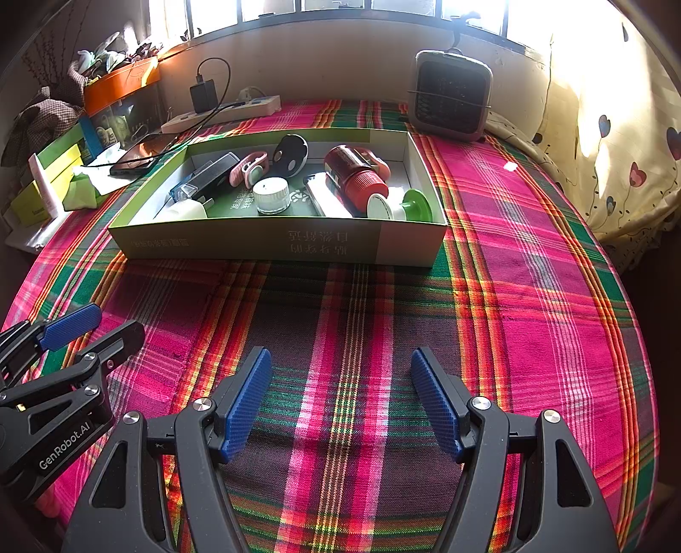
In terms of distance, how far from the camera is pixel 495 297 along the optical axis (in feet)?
0.466

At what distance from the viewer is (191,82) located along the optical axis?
41.9 cm

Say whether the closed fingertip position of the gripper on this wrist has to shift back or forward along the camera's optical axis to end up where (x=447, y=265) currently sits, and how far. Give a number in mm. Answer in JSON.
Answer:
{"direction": "forward", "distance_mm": 29}

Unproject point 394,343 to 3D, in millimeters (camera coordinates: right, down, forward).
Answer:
(28, 29, 128)

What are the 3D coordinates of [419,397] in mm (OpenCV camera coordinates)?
(38, 52, 109)

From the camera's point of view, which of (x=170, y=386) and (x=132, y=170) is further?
(x=132, y=170)

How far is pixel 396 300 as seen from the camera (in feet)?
0.469

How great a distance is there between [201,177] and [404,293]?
187 mm

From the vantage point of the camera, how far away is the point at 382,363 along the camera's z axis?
4.77 inches

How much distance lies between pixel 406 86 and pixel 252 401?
57.0 cm

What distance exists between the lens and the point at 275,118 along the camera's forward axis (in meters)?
0.358

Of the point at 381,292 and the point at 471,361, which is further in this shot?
the point at 381,292

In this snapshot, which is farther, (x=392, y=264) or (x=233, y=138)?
(x=233, y=138)

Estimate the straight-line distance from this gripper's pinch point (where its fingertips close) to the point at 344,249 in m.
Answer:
0.060

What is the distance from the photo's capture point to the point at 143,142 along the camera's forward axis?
0.310 m

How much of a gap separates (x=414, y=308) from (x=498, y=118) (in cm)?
49.9

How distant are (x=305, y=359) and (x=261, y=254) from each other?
71 millimetres

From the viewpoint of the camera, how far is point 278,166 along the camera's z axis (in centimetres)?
21.9

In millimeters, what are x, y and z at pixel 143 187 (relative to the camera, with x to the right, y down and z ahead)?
(-174, -87, 174)

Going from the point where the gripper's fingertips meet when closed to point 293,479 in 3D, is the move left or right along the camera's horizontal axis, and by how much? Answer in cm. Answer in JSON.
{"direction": "left", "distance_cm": 2.0}

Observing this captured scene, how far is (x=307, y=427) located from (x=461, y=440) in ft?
0.219

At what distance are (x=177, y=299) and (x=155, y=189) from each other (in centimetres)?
13.1

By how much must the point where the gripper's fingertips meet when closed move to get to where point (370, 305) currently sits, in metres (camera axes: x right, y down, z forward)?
(0.016, -0.026, 0.012)

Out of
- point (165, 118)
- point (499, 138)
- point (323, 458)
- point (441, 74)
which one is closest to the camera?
point (323, 458)

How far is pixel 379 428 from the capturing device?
102mm

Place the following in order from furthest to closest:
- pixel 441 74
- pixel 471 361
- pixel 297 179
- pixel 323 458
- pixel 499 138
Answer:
pixel 499 138 → pixel 441 74 → pixel 297 179 → pixel 471 361 → pixel 323 458

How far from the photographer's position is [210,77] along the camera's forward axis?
0.409m
